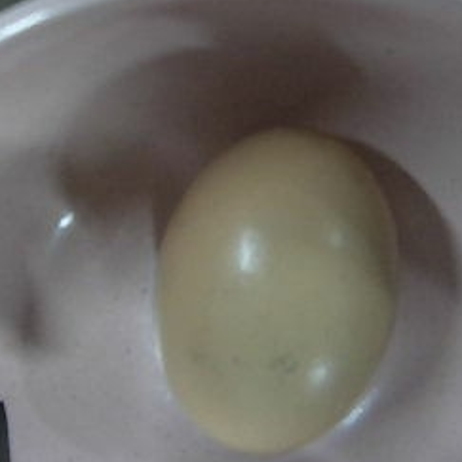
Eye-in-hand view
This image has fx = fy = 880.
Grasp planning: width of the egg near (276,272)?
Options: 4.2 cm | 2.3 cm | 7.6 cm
4.2 cm
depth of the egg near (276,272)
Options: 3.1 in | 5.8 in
5.8 in
